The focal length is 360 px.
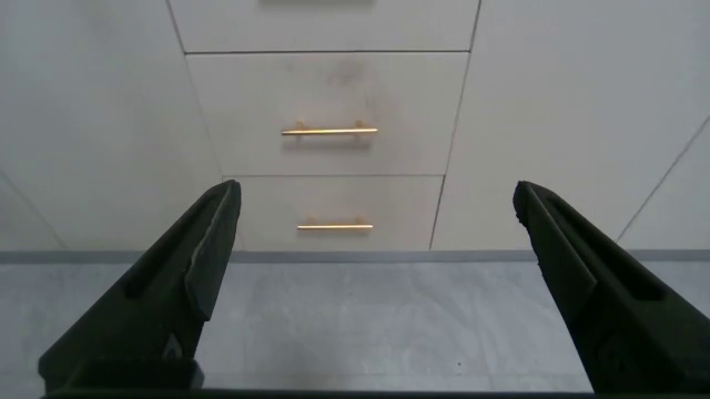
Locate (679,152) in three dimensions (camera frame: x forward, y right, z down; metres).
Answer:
(0.620, 0.561, -0.080)

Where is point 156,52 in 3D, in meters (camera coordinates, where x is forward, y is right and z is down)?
(0.499, -0.270, -0.202)

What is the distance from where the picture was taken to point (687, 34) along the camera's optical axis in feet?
1.59

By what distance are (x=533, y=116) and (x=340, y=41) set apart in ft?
1.05

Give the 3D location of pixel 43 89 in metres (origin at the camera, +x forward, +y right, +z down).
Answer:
(0.538, -0.459, -0.163)

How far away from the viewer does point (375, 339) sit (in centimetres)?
73.6

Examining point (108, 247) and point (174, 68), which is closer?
point (174, 68)

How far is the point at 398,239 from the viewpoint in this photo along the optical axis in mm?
752

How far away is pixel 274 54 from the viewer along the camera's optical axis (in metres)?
0.49

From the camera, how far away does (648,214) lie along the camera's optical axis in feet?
2.40

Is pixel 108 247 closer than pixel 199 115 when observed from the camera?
No

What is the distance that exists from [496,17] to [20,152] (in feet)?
2.56

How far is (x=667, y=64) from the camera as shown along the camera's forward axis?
51.2 centimetres

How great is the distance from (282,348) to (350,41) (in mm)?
584

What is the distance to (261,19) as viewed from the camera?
1.526ft

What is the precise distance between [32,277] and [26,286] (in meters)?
0.02

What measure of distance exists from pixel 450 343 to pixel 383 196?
330 millimetres

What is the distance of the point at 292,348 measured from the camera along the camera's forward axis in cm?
72.9

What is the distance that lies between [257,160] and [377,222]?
0.843ft

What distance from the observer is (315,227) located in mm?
695
